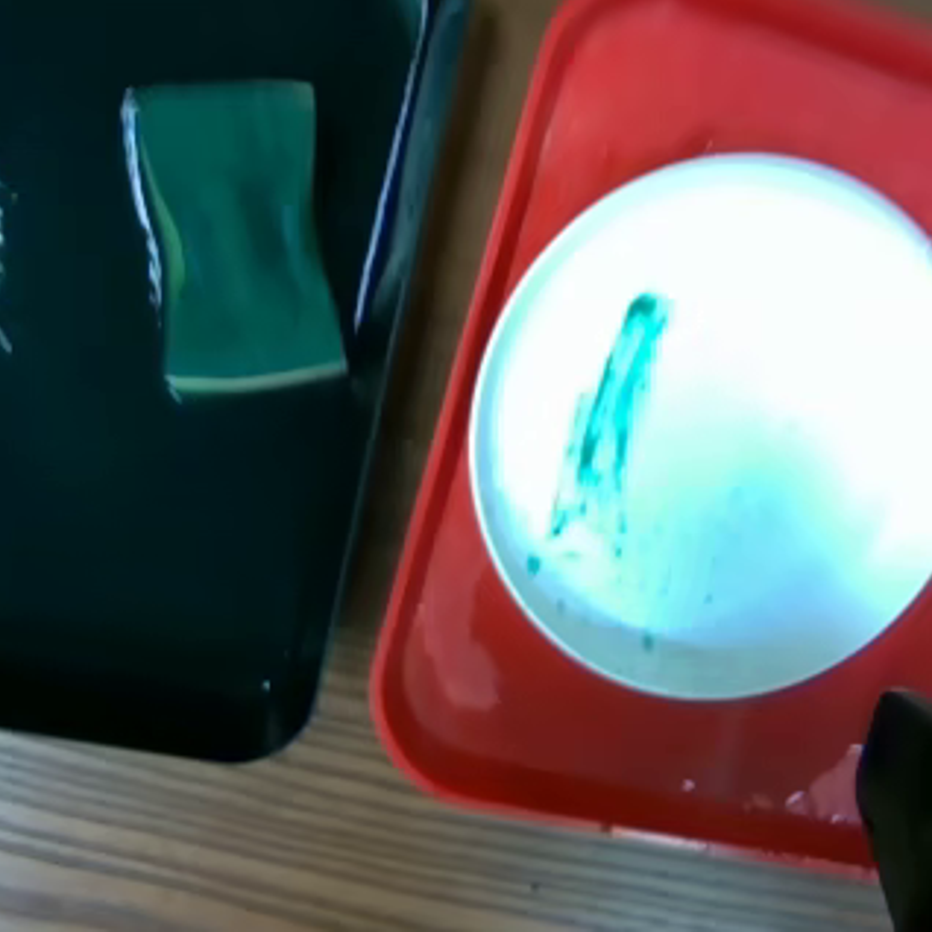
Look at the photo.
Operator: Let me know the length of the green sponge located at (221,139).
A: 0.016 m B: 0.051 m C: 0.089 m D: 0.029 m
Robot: C
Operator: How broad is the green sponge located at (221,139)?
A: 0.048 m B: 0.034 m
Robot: A
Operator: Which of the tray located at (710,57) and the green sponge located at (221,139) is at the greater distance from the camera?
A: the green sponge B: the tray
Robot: B
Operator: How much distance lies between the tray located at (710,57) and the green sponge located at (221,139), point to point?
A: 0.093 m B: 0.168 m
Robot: B
